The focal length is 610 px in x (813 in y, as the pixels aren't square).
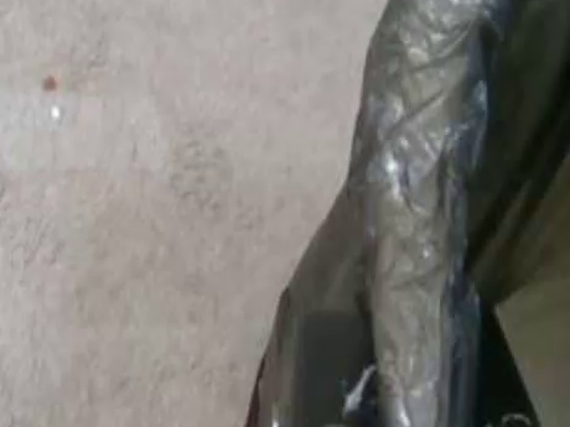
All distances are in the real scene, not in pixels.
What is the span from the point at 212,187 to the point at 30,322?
0.12 m

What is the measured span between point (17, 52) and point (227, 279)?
165 millimetres

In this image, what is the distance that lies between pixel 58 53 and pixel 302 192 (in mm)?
167

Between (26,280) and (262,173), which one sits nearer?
(26,280)

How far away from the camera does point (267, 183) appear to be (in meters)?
0.40

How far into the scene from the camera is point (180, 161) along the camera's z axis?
0.38 metres

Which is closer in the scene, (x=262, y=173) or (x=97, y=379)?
(x=97, y=379)

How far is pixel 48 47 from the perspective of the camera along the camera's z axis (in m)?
0.39

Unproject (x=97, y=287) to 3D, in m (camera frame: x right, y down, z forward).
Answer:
(-0.103, 0.031, 0.333)

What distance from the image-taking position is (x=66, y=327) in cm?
31.9

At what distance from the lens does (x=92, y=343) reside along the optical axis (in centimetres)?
32.0

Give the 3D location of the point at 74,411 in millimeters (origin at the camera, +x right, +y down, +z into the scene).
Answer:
(-106, 76, 303)

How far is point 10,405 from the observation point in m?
0.29

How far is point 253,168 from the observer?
400mm

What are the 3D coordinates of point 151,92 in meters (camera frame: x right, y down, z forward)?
(-0.085, -0.057, 0.397)

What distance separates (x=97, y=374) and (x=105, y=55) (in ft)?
0.54

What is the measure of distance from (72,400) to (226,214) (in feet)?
0.41

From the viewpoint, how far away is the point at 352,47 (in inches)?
18.49

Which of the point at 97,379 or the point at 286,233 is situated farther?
the point at 286,233

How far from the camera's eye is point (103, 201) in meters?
0.36

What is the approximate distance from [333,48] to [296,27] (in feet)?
0.10
